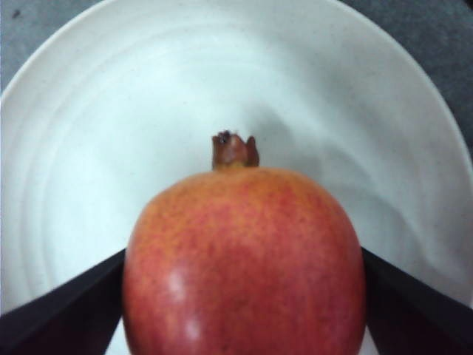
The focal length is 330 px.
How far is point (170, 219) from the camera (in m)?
0.09
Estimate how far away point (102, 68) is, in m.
0.15
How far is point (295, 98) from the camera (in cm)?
14.8
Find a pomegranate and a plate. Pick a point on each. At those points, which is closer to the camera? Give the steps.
Pomegranate: pixel (244, 259), depth ≈ 8.0 cm
Plate: pixel (111, 111), depth ≈ 15.8 cm
Comparison: 8.0 < 15.8
Closer: pomegranate
